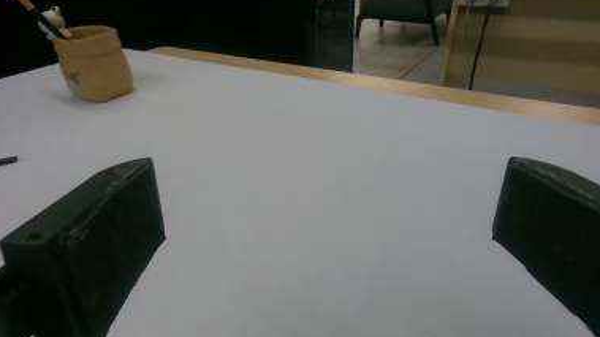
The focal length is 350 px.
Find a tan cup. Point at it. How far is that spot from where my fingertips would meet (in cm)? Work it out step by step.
Where the fingertips would meet: at (330, 198), depth ≈ 11.2 cm
Tan cup: at (91, 56), depth ≈ 40.2 cm
Ahead = object depth − fingertip depth = 40.2 − 11.2 = 29.0 cm
Right of the fingertips ≈ -25.9 cm
Down from the fingertips ≈ -15.1 cm
Straight-line distance = √(ahead² + right² + down²) = √(29.0² + (-25.9)² + (-15.1)²) = 41.7 cm
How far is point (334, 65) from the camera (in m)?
1.978
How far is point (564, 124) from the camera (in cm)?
32.4
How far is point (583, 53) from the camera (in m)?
1.194
